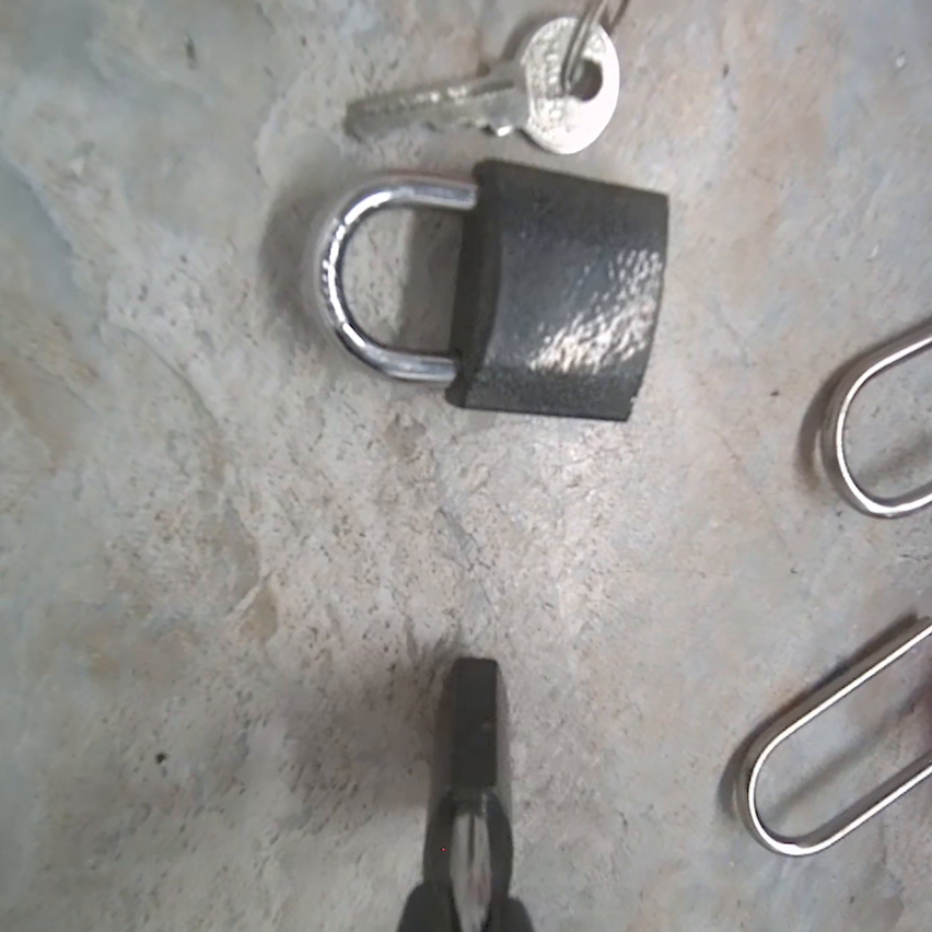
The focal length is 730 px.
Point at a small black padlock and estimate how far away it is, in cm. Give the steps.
Position in the image: (562, 258)
Opposite edges: (313, 255), (657, 313)
Span in pixels = √((657 - 313)² + (313 - 255)²) = 349 px
Actual span ≈ 5.0 cm
Distance from the camera = focal length · actual span / span in pixels = 730 · 5.0 / 349 = 10.5 cm
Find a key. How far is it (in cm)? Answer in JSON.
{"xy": [511, 98], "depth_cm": 10.4}
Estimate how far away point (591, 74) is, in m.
0.107
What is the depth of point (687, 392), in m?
0.128
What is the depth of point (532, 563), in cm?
12.8
